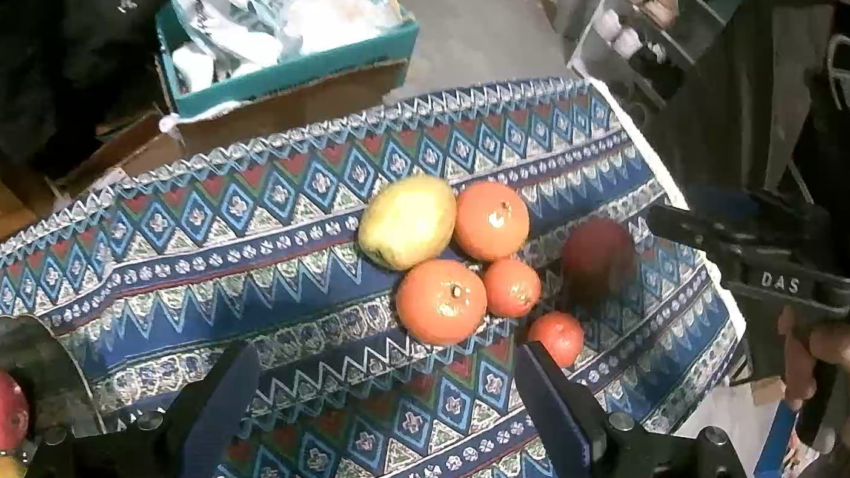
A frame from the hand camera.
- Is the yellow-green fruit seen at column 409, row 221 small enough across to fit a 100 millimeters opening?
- yes
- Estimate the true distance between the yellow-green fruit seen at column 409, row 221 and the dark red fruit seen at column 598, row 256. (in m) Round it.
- Just about 0.16 meters.
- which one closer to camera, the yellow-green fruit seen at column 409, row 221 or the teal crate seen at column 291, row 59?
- The yellow-green fruit is in front.
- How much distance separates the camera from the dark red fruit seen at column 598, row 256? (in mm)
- Approximately 272 millimeters.
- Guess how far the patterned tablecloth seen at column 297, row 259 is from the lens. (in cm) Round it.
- Close to 29 centimeters.
